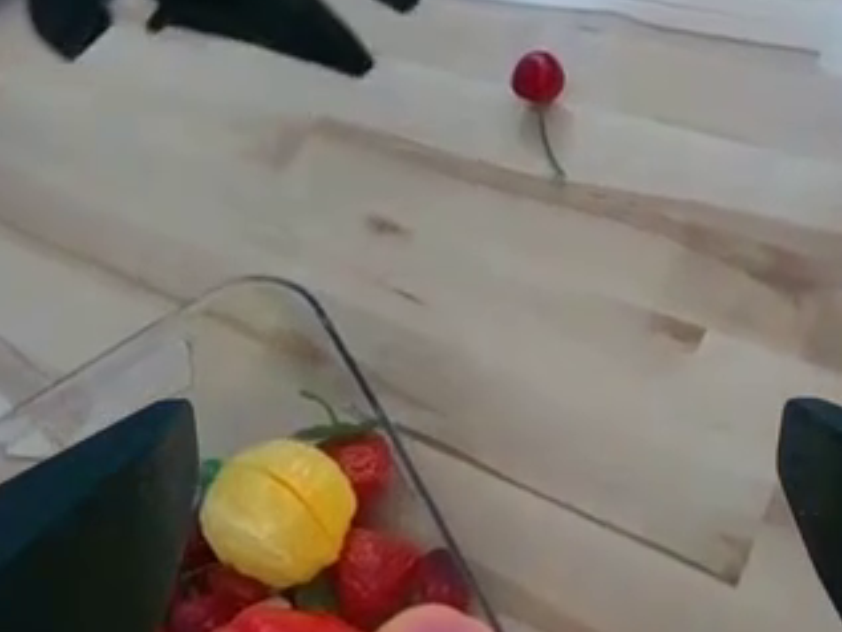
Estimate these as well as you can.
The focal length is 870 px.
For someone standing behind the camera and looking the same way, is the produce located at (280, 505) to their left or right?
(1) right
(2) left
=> 2
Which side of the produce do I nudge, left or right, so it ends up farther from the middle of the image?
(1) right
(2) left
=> 1
